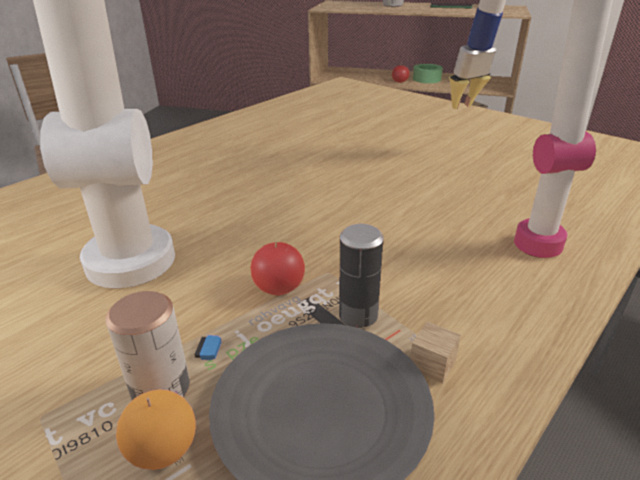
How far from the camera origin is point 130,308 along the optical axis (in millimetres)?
505

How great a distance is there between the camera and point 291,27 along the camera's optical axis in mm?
3612

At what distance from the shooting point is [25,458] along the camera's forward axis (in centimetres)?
50.0

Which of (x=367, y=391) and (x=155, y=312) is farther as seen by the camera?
(x=367, y=391)

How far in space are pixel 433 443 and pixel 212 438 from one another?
0.22 metres

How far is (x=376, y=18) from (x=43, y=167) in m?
2.39

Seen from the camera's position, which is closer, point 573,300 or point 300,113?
point 573,300

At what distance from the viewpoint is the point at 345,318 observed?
0.65m

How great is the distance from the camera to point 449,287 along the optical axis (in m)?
0.72

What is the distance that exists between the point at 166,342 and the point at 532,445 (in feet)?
1.28

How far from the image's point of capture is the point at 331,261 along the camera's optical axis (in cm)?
78.0

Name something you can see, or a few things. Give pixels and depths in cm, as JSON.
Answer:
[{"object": "plate", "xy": [321, 408], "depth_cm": 54.1}, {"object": "can", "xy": [360, 274], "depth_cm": 59.8}]

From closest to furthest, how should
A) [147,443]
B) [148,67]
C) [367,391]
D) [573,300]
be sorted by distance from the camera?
[147,443], [367,391], [573,300], [148,67]

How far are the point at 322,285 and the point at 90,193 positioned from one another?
346 mm

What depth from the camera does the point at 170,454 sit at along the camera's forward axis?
1.512ft

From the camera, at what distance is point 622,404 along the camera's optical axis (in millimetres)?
1603

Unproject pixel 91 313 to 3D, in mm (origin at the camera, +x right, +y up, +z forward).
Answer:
(-315, -101, 683)

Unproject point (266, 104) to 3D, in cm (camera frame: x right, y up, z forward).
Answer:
(-15.6, 39.5, 144.5)
